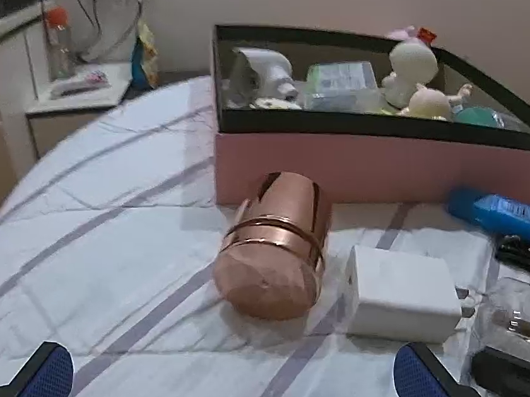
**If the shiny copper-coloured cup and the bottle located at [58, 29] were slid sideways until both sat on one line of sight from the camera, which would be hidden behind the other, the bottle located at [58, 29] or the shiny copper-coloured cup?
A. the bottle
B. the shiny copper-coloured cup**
A. the bottle

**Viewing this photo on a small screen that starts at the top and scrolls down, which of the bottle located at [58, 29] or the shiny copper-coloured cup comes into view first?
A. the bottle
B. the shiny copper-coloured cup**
A. the bottle

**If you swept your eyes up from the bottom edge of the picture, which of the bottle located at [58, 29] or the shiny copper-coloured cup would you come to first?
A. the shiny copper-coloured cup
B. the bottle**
A. the shiny copper-coloured cup

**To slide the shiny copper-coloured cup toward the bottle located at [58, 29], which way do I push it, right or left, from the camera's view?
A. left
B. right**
A. left

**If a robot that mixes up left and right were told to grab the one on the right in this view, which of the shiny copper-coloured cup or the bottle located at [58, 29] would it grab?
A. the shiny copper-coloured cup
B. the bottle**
B. the bottle

